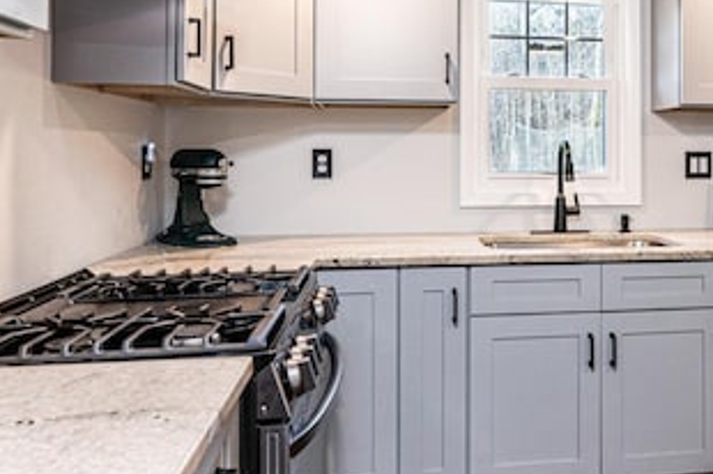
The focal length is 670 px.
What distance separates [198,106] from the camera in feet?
9.21

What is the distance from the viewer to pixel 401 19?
2480mm

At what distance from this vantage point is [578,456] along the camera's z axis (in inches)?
91.6

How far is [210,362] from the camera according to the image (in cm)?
124

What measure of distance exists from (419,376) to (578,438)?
60 cm

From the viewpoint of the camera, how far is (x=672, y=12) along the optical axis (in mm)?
2496

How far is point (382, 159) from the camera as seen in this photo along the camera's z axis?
2847mm

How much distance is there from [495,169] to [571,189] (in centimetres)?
35

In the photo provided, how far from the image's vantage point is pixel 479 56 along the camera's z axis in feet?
9.18

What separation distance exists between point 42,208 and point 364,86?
1.11 m

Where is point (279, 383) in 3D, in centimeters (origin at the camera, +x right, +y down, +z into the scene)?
(-12, 25, 126)

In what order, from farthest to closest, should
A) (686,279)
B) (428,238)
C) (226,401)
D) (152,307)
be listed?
1. (428,238)
2. (686,279)
3. (152,307)
4. (226,401)

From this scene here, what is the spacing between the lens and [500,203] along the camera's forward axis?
285 cm

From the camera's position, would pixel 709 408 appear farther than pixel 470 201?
No

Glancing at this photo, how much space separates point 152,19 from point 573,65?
175 cm

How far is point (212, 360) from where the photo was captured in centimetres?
125

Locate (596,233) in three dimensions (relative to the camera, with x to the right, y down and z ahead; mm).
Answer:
(1033, -8, 2774)

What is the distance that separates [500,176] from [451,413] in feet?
3.42

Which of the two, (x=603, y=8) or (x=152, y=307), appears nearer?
(x=152, y=307)

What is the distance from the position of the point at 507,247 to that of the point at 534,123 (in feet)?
2.14

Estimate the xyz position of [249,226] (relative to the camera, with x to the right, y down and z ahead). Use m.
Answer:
(-0.40, -0.05, 2.86)

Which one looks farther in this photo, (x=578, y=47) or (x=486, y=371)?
(x=578, y=47)

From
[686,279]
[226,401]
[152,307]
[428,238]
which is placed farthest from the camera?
[428,238]
